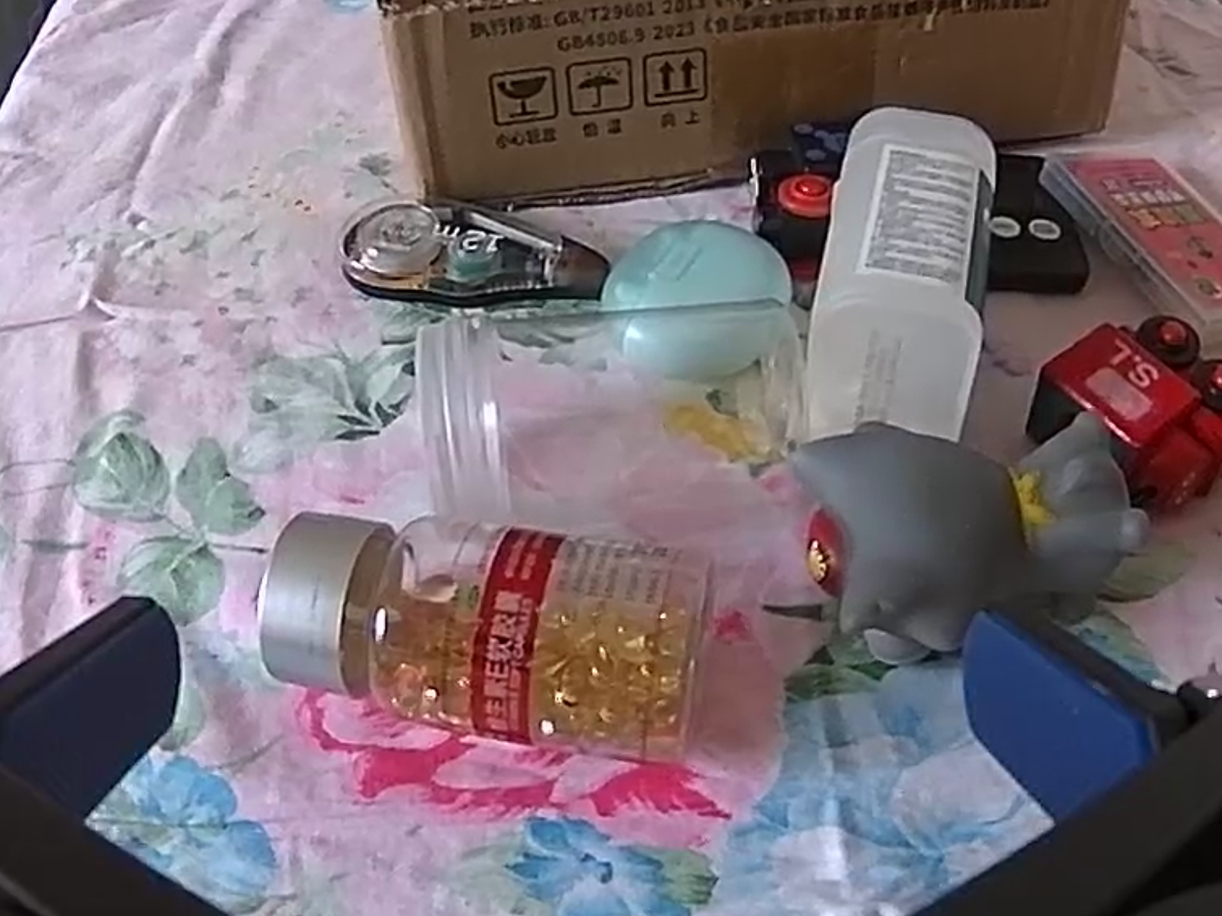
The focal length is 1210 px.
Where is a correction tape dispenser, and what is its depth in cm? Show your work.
Location: (452, 248)
Endpoints: (342, 256), (604, 256)
Span in the image = 604 - 342 = 262 px
Physical span ~ 8.3 cm
Depth = focal length * physical span / span in the image = 1210 * 8.3 / 262 = 38.3 cm
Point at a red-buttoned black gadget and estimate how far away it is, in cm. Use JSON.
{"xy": [792, 199], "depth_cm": 35.8}
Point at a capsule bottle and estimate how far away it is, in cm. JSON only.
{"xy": [509, 631], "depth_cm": 23.4}
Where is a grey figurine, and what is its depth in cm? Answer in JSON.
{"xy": [946, 534], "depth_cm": 24.7}
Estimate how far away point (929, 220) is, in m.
0.290
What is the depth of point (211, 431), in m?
0.336
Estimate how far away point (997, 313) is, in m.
0.359
